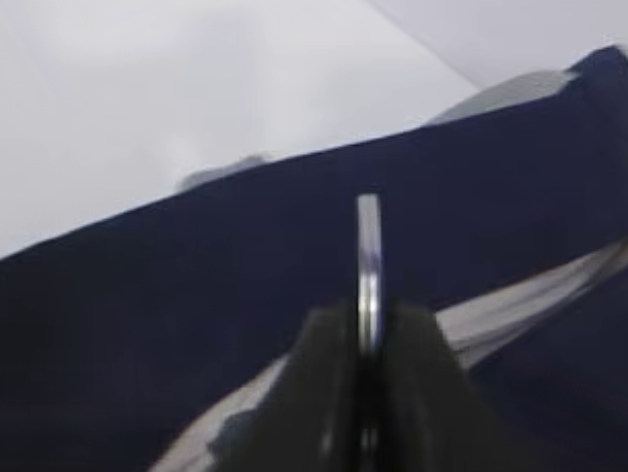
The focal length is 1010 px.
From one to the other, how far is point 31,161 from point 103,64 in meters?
0.07

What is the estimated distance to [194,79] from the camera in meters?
0.51

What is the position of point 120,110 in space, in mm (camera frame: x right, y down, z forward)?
(-94, -61, 493)

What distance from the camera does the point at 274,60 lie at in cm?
53.1

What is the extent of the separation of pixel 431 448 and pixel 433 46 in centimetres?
48.9

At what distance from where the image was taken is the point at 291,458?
0.09 meters

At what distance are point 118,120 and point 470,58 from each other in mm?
191

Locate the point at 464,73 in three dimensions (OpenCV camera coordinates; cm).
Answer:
(8.3, -9.0, 55.1)

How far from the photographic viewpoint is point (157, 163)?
0.48m

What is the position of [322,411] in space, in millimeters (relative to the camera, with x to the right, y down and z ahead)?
(1, 16, 93)

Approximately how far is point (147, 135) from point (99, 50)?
58 millimetres

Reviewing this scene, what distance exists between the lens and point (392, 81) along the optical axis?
1.770 ft

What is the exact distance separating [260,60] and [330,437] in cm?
45.4

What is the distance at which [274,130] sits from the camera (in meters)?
0.51

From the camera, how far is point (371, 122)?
20.46 inches

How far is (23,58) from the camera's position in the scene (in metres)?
0.50

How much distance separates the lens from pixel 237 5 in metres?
0.55
